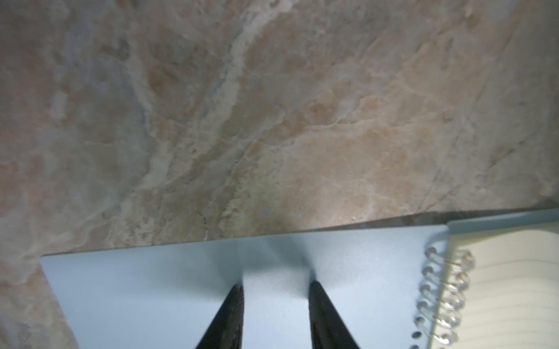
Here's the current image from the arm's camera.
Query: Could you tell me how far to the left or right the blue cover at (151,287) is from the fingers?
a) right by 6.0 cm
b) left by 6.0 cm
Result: b)
